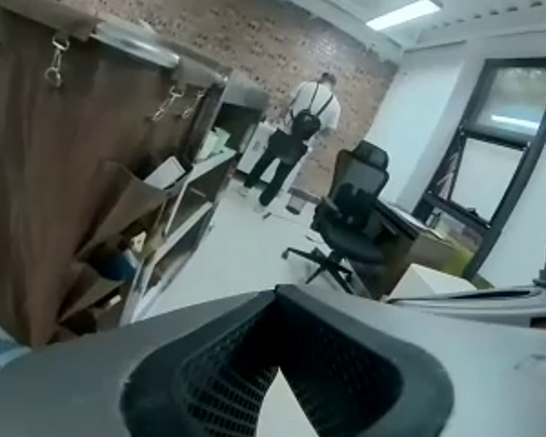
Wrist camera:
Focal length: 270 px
Query: Can you see whether the spot at (337, 235) or the pockets at pixel (128, 219) is farther from the camera?
Result: spot at (337, 235)
Query: Give me the difference in range between the spot at (212, 175) and the spot at (204, 332), the first being farther. (Unit: centimeters)
Result: 126.0
Query: Camera distance of the spot at (73, 297) (centimeters)?
Result: 43.5
Query: When you look at this picture and think about how far things are from the camera, which would you say is nearer, the spot at (206, 111) or the spot at (435, 226)?
Result: spot at (206, 111)
Query: How far is the spot at (255, 243) from me, looking through this camera (centimeters)?
Result: 221.7
